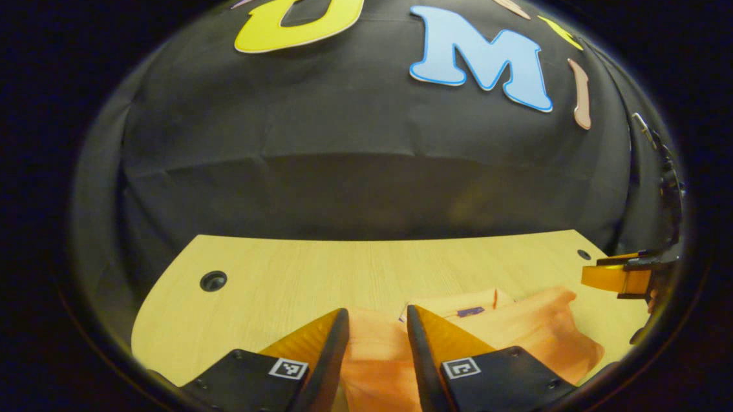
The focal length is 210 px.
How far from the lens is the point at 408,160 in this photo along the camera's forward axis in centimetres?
40.0

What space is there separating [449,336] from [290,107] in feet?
1.489

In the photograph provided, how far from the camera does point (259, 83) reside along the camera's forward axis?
32.3 centimetres

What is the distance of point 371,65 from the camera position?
32.7cm

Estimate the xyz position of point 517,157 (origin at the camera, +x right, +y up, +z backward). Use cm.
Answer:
(35.6, 13.9, -38.7)

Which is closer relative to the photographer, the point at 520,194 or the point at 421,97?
the point at 421,97

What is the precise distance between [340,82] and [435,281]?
17.47 inches

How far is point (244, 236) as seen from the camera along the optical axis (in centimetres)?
46.1

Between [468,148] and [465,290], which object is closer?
[465,290]

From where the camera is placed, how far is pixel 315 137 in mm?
379

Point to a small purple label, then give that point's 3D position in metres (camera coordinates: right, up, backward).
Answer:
(470,311), at (0.136, -0.157, -0.215)

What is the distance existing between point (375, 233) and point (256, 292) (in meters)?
0.291

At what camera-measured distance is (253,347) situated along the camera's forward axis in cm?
16.0

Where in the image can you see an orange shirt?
[540, 332]

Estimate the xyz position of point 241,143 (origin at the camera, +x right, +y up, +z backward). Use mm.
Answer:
(-270, 155, -368)

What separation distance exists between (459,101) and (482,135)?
10.0 centimetres

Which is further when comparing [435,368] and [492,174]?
[492,174]

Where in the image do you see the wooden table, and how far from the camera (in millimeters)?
(327, 268), 313 millimeters

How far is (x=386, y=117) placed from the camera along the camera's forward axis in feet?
1.213

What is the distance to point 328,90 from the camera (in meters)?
0.345
